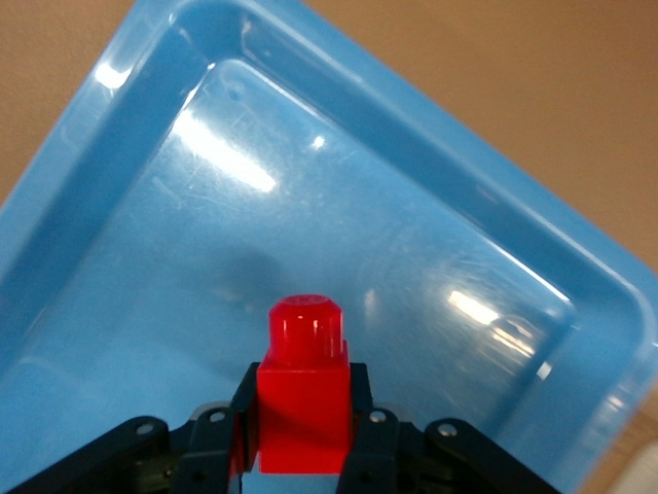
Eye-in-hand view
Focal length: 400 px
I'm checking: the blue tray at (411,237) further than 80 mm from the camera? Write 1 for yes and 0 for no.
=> 1
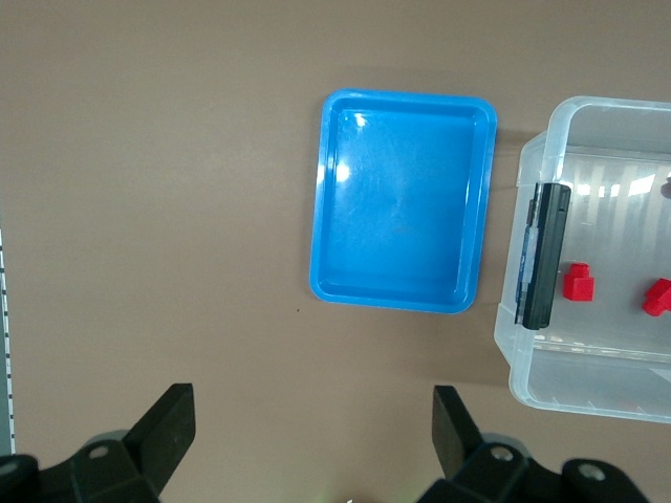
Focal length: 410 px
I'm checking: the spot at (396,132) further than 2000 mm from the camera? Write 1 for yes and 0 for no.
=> 0
